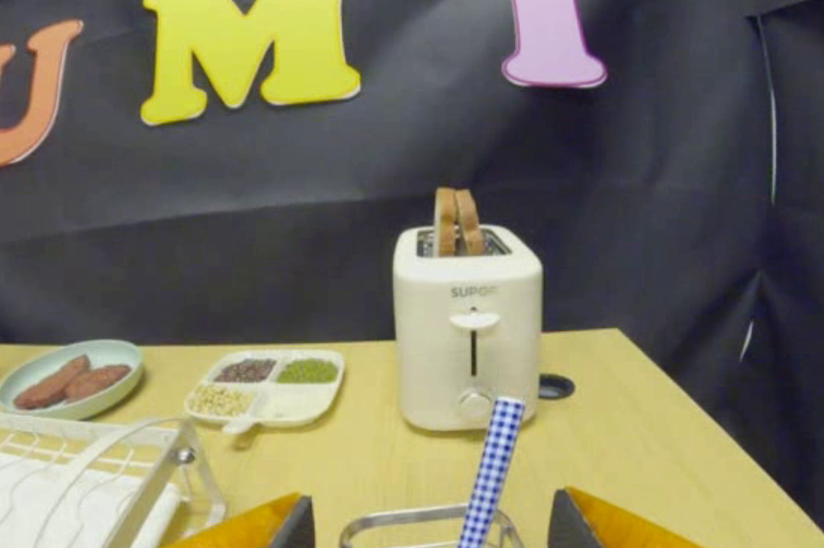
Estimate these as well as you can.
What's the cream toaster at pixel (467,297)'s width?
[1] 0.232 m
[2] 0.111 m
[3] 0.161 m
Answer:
[2]
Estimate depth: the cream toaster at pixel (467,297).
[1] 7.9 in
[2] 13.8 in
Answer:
[2]
